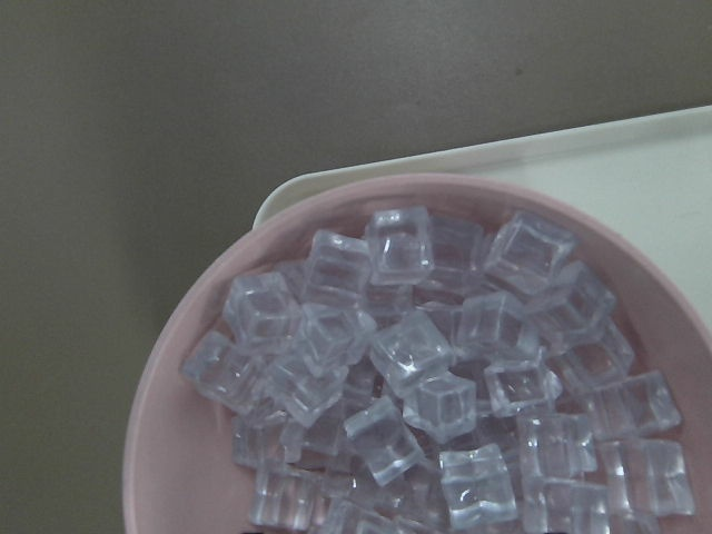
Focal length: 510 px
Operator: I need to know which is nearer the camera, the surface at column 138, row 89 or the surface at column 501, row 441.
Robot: The surface at column 501, row 441, it seems.
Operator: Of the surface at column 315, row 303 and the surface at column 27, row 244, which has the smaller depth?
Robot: Looks like the surface at column 315, row 303.
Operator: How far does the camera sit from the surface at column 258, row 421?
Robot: About 21.2 cm from the camera.
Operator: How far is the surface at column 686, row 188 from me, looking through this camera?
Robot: Somewhere near 25.8 cm.
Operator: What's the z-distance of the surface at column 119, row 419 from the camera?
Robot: The surface at column 119, row 419 sits about 27.7 cm away.
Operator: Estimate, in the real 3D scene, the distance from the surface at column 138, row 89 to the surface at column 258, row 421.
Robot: roughly 19.8 cm
